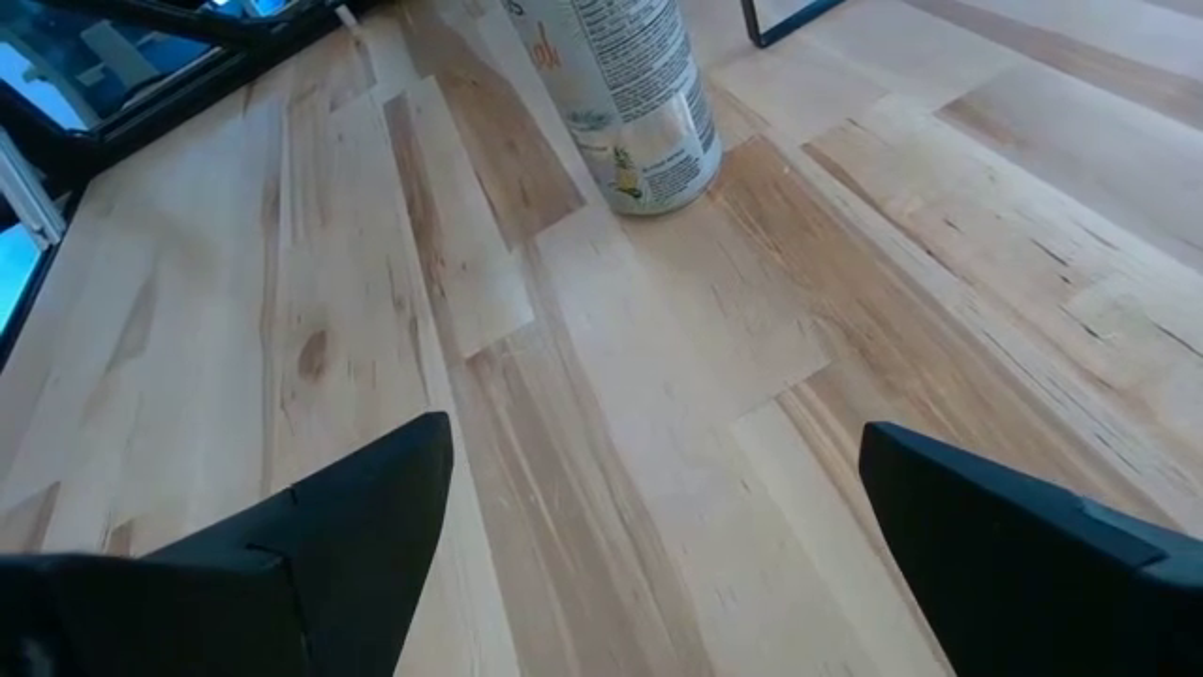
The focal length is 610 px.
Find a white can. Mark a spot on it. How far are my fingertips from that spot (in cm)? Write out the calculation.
Where the fingertips would meet: pixel (670, 443), depth ≈ 10.9 cm
White can: pixel (608, 46), depth ≈ 20.3 cm
Forward = object depth - fingertip depth = 20.3 - 10.9 = 9.4 cm
Right of the fingertips ≈ -1.2 cm
Down from the fingertips ≈ -11.7 cm
Distance = √(forward² + right² + down²) = √(9.4² + (-1.2)² + (-11.7)²) = 15.1 cm
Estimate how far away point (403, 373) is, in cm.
26.8
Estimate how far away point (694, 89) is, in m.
0.233
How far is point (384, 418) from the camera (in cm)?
25.6
